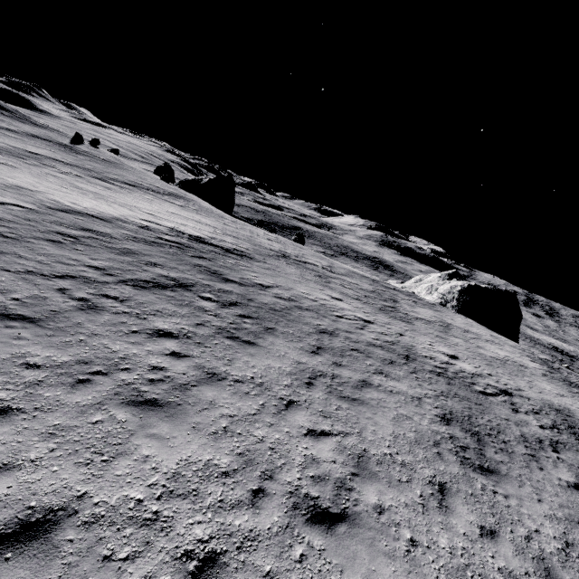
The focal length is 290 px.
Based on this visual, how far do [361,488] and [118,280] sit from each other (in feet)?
32.8

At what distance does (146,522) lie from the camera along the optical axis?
410cm

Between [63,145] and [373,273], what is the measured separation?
65.4 meters

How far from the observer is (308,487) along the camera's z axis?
18.4 ft

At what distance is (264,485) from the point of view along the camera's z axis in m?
5.31

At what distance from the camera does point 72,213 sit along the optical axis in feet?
50.5

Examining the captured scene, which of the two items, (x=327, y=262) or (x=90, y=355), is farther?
(x=327, y=262)

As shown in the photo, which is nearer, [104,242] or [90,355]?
[90,355]

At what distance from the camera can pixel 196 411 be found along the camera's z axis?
6.33 m

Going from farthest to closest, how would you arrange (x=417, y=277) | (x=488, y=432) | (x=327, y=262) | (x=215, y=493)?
(x=417, y=277) → (x=327, y=262) → (x=488, y=432) → (x=215, y=493)

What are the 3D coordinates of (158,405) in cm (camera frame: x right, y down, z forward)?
(-274, 244, 608)

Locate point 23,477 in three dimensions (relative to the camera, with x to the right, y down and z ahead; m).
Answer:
(-3.74, 2.63, 4.06)

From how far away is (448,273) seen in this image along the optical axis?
47.8 meters

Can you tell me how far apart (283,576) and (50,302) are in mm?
8304

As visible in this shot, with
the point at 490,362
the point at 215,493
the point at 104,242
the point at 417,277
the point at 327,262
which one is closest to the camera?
the point at 215,493

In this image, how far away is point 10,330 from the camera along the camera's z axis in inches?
253

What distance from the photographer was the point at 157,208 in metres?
25.5

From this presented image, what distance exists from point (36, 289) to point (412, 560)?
10831mm

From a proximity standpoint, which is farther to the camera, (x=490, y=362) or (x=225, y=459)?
(x=490, y=362)

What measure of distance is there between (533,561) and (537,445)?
6.69m

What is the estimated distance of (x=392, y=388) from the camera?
10.9 meters

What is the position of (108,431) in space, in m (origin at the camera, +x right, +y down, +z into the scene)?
(-3.23, 2.52, 5.16)

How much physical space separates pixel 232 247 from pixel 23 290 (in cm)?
1536
